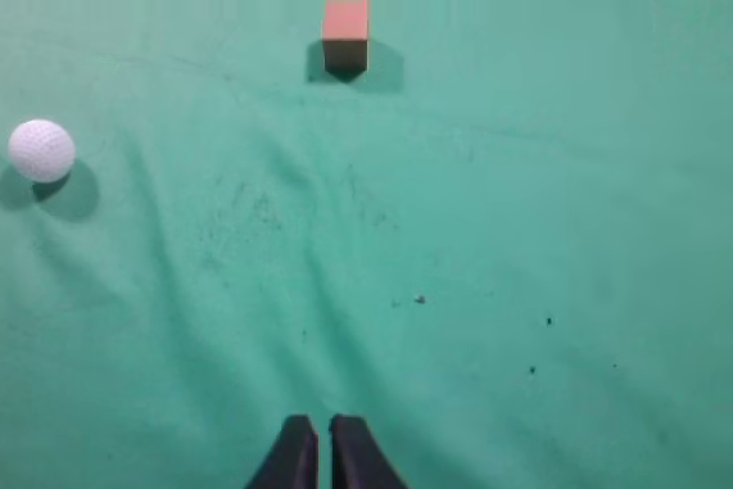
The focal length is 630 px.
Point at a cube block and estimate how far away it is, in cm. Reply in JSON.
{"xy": [345, 35], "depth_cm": 42.3}
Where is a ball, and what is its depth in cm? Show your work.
Pixel: (41, 149)
Opposite edges: (41, 120), (41, 182)
Span in the image = 182 - 120 = 62 px
True span ≈ 4.0 cm
Depth = focal length * true span / span in the image = 630 * 4.0 / 62 = 40.6 cm
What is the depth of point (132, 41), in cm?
47.0
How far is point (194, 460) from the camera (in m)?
0.359
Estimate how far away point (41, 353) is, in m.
0.387
